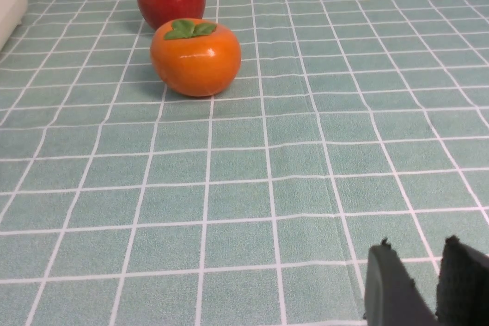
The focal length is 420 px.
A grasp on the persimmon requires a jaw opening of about 3 inches.
